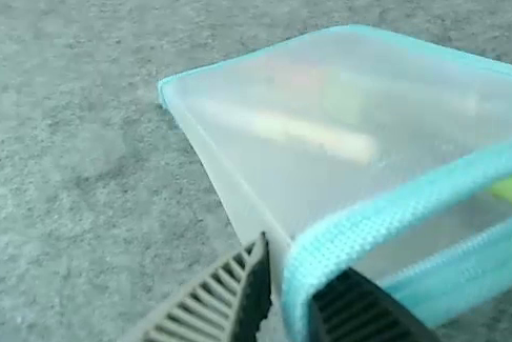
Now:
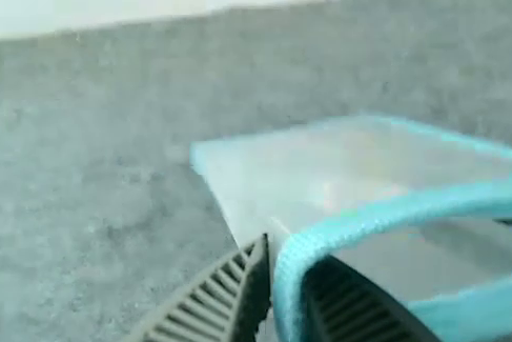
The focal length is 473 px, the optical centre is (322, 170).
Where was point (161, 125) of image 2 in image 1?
[133, 65]
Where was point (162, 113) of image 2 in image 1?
[135, 52]
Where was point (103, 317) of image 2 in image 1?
[72, 271]
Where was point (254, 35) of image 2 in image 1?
out of view
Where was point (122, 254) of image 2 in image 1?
[92, 203]
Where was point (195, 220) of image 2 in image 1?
[172, 165]
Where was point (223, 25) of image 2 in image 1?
out of view
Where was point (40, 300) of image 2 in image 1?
[3, 255]
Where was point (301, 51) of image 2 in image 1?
out of view
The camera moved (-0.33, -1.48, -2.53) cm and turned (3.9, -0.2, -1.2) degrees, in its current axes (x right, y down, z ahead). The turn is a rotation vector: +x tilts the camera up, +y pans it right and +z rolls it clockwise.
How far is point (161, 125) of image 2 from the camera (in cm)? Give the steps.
In image 1: (133, 65)
Lens distortion: small
With the camera's turn undone = (133, 65) rotated by (-3.9, 0.2, 1.2) degrees = (139, 95)
Disparity in y = 95 - 125 = -30 px
Pixels from centre = 95 - 170 = -75 px
Depth = (focal length * move down - pixels from centre * move ahead) / disparity = (473 * (-1.48) - (-75) * (-2.53)) / (-30) = (-700.04 - 189.75) / (-30) = -889.79 / (-30) = 29.7 cm
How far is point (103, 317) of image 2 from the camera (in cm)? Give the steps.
In image 1: (72, 271)
Lens distortion: small
With the camera's turn undone = (72, 271) rotated by (-3.9, 0.2, 1.2) degrees = (68, 300)
Disparity in x = 68 - 103 = -35 px
Pixels from centre = 68 - 322 = -254 px
Depth = (focal length * move right - pixels from centre * move ahead) / disparity = (473 * (-0.33) - (-254) * (-2.53)) / (-35) = (-156.09 - 642.62) / (-35) = -798.71 / (-35) = 22.8 cm
